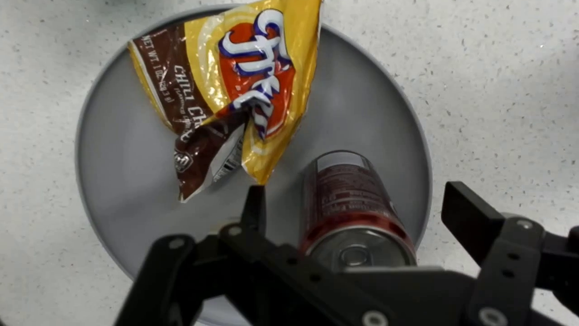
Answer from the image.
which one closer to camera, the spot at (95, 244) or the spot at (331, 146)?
The spot at (331, 146).
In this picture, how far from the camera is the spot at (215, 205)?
Approximately 26.6 cm.
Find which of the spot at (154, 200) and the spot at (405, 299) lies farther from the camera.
The spot at (154, 200).
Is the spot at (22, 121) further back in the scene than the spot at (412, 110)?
Yep.
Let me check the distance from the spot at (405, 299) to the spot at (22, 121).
Approximately 30.7 cm.
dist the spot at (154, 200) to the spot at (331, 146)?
Approximately 15.1 cm.
